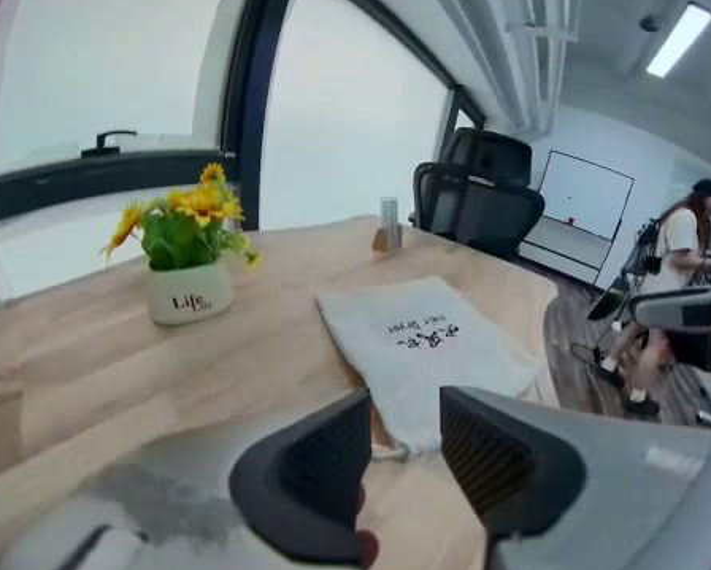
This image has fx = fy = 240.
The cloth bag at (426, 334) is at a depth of 33.5 cm.
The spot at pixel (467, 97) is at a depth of 162.4 cm.
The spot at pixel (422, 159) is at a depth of 170.8 cm.
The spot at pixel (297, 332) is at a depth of 33.7 cm.
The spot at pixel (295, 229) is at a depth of 71.5 cm.
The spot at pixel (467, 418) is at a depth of 8.3 cm.
